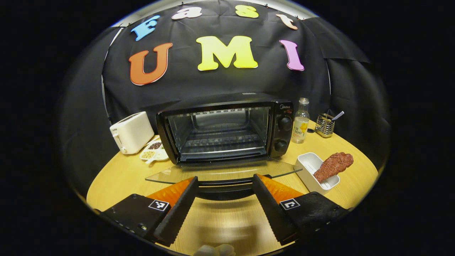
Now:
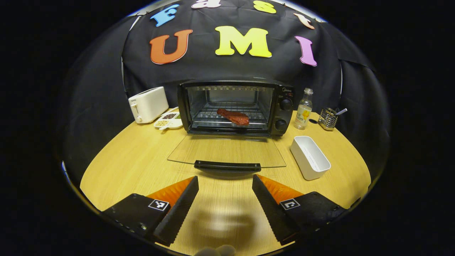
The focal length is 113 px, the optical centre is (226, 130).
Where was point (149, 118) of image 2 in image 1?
[134, 149]
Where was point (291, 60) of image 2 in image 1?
[278, 68]
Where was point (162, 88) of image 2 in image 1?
[144, 113]
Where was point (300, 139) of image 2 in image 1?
[304, 157]
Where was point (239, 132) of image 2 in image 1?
[235, 160]
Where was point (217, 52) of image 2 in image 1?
[199, 67]
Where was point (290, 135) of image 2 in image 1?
[291, 153]
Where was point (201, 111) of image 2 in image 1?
[189, 138]
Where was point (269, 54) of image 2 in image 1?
[255, 64]
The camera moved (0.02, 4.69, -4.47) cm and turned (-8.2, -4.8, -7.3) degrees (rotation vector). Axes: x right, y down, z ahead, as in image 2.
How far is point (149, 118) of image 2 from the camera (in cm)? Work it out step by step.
In image 1: (134, 149)
Lens distortion: too large to triangulate
Estimated depth ≈ 44.1 cm
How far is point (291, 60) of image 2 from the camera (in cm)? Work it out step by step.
In image 1: (278, 68)
Lens distortion: too large to triangulate
Estimated depth ≈ 49.2 cm
